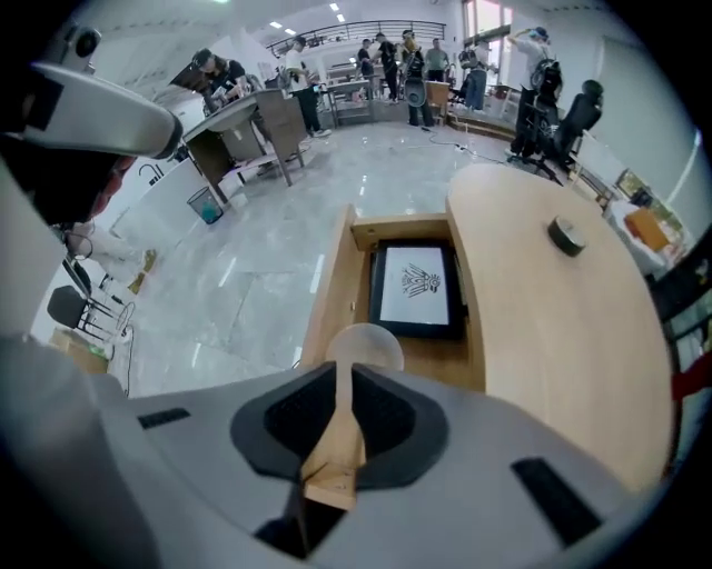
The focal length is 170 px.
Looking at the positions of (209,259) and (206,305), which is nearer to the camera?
(206,305)

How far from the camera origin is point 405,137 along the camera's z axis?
64.06 inches

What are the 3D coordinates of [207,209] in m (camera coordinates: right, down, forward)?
(-1.201, -0.636, 1.133)

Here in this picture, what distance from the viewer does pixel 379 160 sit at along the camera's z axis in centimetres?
127.1

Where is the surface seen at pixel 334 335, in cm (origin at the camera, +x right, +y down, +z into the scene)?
(-1.4, 5.8, 18.0)

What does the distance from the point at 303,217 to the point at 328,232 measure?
251 millimetres

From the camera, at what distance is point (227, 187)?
5.550 feet

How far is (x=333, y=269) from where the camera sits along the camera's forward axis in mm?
191

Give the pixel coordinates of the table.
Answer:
(556,335)

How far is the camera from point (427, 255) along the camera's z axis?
0.759 feet

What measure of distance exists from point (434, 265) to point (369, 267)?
0.336 feet

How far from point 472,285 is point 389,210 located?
87.0 cm

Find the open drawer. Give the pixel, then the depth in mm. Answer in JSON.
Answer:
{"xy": [334, 277], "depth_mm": 192}

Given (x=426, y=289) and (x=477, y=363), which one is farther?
(x=426, y=289)

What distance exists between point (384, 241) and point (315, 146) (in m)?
2.40

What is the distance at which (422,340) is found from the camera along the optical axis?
0.19 meters

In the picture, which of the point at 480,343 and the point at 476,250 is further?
the point at 476,250

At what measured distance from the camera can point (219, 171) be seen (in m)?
1.19

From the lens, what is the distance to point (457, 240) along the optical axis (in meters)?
0.14

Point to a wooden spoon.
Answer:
[361, 347]

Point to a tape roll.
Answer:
[566,235]
